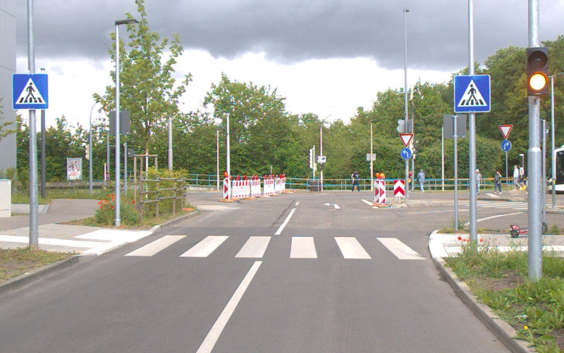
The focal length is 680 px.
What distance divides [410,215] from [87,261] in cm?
1580

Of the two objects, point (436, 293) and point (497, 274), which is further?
point (497, 274)

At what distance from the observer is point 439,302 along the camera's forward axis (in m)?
8.11

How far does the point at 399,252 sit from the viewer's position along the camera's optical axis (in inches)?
521

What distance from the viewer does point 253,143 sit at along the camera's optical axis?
6766 cm

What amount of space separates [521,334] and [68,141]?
6866cm

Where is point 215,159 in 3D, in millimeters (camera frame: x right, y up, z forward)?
(-6648, 1650, 67811)

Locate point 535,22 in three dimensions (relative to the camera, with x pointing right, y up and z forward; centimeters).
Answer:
(335, 194, 873)

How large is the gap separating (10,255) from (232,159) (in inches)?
2223

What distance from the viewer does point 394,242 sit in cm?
1497

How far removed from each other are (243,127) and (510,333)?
62392 mm

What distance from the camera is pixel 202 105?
7018 cm

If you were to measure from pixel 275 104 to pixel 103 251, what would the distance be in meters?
54.5

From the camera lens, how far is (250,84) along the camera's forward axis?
218 feet

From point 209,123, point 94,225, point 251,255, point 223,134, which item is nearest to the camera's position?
point 251,255

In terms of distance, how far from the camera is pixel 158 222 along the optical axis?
18733 mm

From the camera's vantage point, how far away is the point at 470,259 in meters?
10.9

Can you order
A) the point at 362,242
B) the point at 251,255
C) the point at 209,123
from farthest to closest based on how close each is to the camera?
1. the point at 209,123
2. the point at 362,242
3. the point at 251,255

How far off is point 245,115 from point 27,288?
201 feet

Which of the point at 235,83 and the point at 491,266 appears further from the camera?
the point at 235,83

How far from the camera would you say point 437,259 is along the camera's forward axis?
38.8 ft

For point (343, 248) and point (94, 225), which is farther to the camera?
point (94, 225)

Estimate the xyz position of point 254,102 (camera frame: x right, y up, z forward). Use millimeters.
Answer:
(-2781, 7317, 70126)
